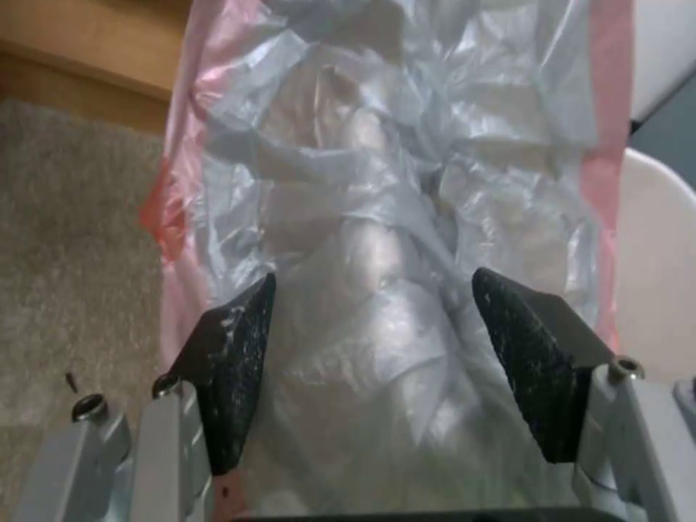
Query: please estimate depth for the surface at 27,216
Report lengths in cm. A rough figure will do. Return JSON.
Result: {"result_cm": 35}
Query: How far does the surface at 61,124 lie from the point of view of this shot in cm? A rough figure will do. Return JSON.
Result: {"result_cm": 38}
Query: i need the depth for the surface at 25,105
Report lengths in cm. A rough figure will do. Return JSON.
Result: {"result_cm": 37}
Query: what depth is the surface at 90,254 at
Report lengths in cm. A rough figure will do. Return JSON.
Result: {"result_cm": 36}
Query: what depth is the surface at 114,328 at
Report lengths in cm. A rough figure will do. Return JSON.
Result: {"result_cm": 35}
Query: Camera-to-surface at 56,224 range in cm? A rough figure will do. Return JSON.
Result: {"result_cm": 35}
